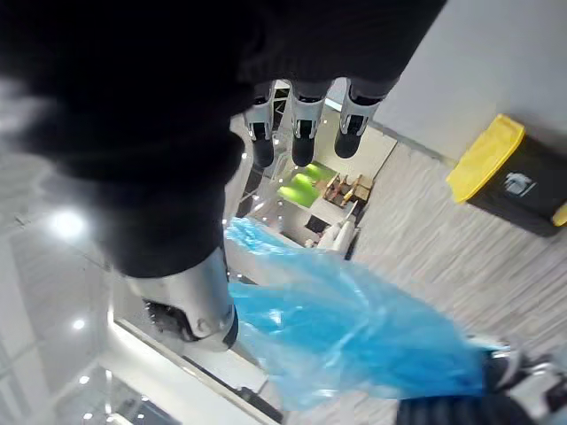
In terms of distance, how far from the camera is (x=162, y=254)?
0.193ft

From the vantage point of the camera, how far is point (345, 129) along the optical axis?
129mm

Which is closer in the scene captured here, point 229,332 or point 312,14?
point 312,14

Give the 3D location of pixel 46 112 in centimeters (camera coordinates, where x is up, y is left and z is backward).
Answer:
(1.4, 3.1, -3.6)

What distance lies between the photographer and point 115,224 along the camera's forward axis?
51 mm

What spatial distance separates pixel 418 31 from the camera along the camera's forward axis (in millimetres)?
46

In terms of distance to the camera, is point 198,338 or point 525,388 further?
point 525,388

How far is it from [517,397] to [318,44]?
7.82 inches

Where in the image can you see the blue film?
[354, 328]

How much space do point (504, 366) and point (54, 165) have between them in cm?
21.3

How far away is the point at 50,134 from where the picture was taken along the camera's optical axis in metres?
0.037

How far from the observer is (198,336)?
0.080 metres

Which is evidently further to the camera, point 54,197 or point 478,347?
point 478,347

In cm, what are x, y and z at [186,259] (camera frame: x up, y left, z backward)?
(-0.9, 2.1, -6.2)

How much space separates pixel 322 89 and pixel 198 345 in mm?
98

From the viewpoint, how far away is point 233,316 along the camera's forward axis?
8.8 centimetres

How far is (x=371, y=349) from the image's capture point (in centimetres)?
14.2
